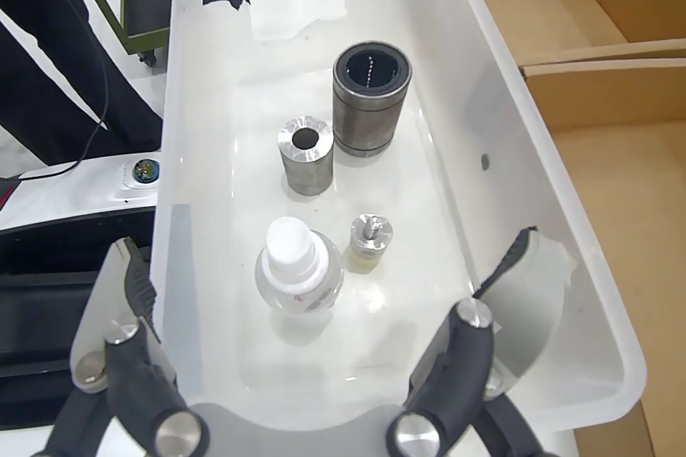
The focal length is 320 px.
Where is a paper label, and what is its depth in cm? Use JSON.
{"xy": [288, 4], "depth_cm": 24.1}
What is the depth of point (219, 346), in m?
0.22
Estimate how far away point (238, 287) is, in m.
0.23
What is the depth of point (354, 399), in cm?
20.3
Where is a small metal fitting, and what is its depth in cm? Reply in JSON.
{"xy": [371, 242], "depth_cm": 18.9}
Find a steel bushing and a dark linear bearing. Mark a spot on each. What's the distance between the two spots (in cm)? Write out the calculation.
Steel bushing: at (305, 154), depth ~ 20.9 cm
Dark linear bearing: at (371, 100), depth ~ 20.0 cm
Difference in the image plane ~ 5.3 cm
Depth difference = 20.9 - 20.0 = 0.9 cm
Straight-line distance = sqrt(difference in the image plane**2 + depth difference**2) = sqrt(5.3**2 + 0.9**2) = 5.4 cm
